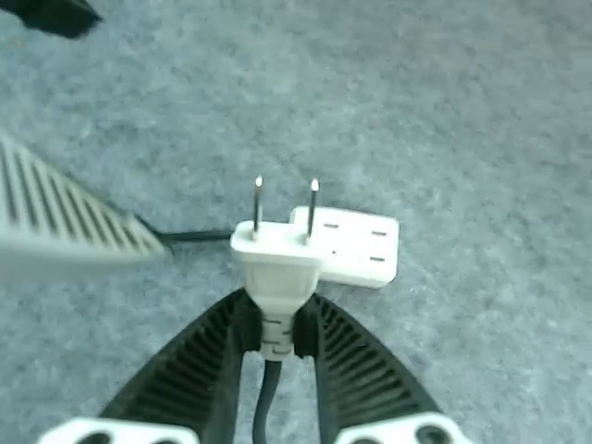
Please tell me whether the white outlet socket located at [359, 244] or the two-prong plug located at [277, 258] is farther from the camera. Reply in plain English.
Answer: Comparing the white outlet socket located at [359, 244] with the two-prong plug located at [277, 258], the object at greater depth is the white outlet socket.
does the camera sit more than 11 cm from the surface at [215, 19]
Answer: Yes
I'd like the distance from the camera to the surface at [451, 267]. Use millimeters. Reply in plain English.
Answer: Seen from the camera, the surface at [451, 267] lies at a depth of 203 mm.
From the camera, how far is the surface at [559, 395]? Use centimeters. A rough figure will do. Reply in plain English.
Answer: The distance between the lens and the surface at [559, 395] is 19 cm.
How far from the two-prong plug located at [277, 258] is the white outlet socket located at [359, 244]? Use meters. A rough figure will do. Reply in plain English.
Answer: Going straight from the white outlet socket located at [359, 244] to the two-prong plug located at [277, 258] covers 0.08 m.
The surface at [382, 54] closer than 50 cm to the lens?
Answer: Yes
